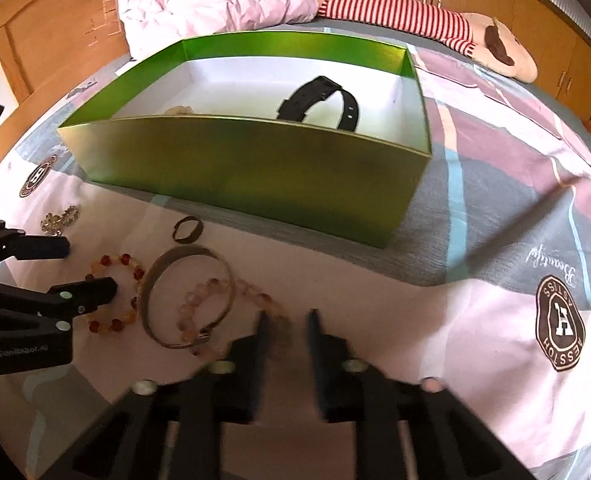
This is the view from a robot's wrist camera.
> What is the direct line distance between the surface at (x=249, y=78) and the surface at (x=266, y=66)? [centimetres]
Approx. 3.0 cm.
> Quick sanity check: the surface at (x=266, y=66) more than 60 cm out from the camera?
No.
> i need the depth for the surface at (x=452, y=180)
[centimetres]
Approx. 18.3 cm.
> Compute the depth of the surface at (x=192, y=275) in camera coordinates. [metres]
Approx. 0.140 m.
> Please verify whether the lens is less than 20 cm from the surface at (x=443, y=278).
Yes.
